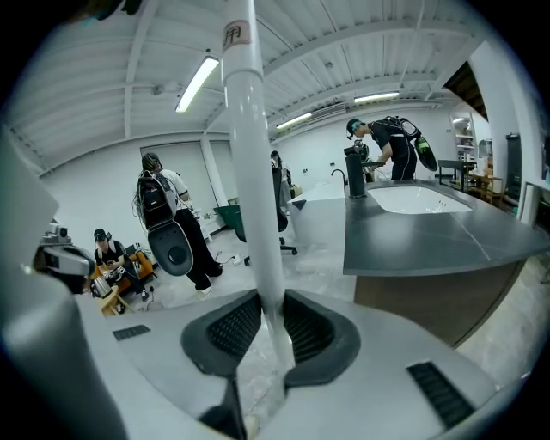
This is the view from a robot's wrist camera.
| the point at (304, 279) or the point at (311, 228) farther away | the point at (311, 228) |
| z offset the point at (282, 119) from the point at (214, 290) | 1.96 metres |
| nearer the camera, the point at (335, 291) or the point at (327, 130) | the point at (335, 291) |
